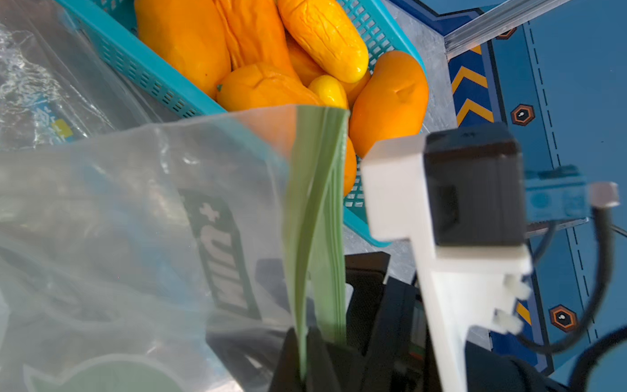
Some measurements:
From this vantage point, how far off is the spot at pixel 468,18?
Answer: 707 millimeters
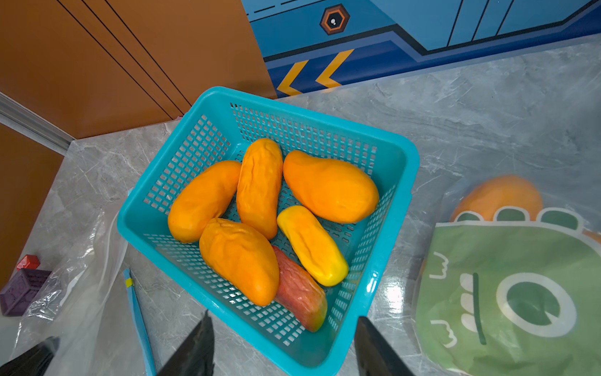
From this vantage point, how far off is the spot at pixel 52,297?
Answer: 422 millimeters
